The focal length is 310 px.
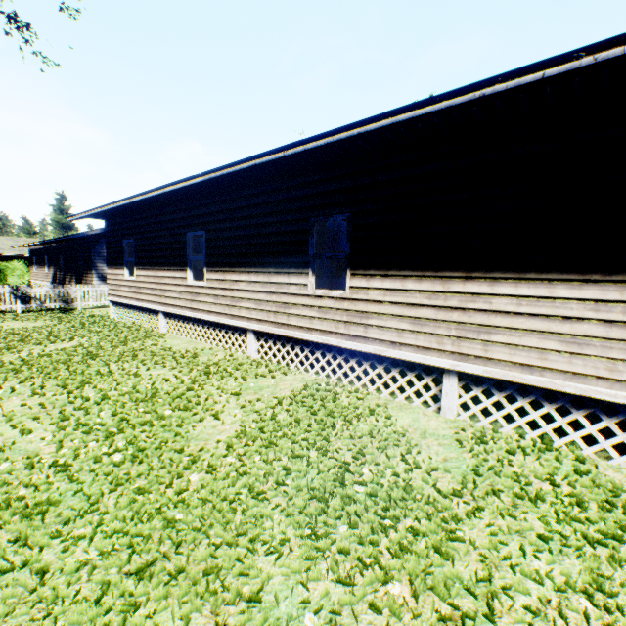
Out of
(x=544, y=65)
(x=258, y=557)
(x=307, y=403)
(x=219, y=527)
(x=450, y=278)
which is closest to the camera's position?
(x=258, y=557)

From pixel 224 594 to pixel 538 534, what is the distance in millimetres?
2734

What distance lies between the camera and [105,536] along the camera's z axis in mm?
2703

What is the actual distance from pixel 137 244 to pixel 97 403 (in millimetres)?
8533

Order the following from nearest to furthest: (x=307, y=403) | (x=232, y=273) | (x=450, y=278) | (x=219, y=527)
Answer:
(x=219, y=527), (x=450, y=278), (x=307, y=403), (x=232, y=273)

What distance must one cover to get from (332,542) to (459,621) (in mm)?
1017

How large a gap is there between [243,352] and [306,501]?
6.05 metres

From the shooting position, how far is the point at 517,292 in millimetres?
4375

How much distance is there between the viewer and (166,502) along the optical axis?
313cm

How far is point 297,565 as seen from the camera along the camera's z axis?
8.03 ft

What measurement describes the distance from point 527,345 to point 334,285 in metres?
6.89

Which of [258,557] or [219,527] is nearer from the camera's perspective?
[258,557]

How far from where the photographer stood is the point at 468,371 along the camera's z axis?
4.77 meters

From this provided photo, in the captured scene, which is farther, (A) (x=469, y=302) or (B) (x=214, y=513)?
(A) (x=469, y=302)

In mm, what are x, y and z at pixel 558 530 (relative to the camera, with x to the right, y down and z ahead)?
(2298, 2033, 2924)

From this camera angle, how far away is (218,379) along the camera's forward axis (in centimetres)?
654

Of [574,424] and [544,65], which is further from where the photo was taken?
[574,424]

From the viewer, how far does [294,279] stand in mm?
7027

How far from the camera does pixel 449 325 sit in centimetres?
500

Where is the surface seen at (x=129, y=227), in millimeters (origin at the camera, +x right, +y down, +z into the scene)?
(-7274, -3394, 12414)

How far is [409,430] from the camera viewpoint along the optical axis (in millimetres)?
4688

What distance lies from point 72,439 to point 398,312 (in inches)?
204

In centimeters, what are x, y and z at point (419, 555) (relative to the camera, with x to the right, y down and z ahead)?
(89, 203, 262)
